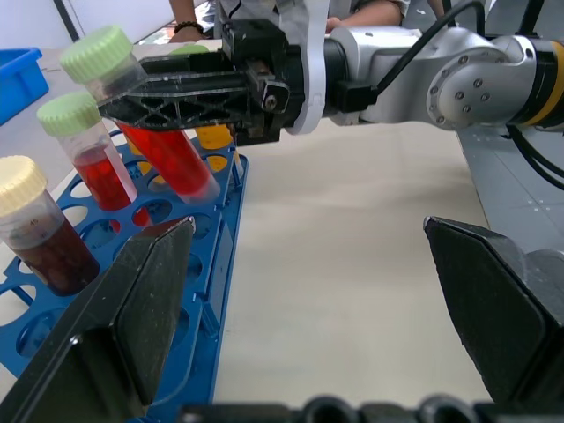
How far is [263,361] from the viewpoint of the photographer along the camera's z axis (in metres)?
0.200

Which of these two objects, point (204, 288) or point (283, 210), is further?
point (283, 210)

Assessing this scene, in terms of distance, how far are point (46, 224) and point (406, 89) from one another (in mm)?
209

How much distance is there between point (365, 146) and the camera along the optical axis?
34.4 cm

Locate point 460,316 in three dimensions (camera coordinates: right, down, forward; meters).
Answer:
(0.043, 0.025, 0.083)

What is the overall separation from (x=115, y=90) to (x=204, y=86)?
41mm

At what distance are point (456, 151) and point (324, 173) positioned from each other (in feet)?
0.416

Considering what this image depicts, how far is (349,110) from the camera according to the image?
0.195 m

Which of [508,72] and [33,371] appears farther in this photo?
[508,72]

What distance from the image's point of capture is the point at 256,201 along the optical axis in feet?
0.992

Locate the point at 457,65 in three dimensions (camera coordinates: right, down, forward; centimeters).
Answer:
(10.2, -8.6, 19.9)

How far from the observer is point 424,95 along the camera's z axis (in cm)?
21.3

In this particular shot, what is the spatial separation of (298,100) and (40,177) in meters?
0.130

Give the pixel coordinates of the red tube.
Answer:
[168,159]

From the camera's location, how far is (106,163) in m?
0.214

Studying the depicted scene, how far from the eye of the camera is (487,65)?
20.0 cm

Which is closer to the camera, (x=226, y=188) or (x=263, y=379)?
(x=263, y=379)

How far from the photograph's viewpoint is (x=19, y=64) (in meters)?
0.469
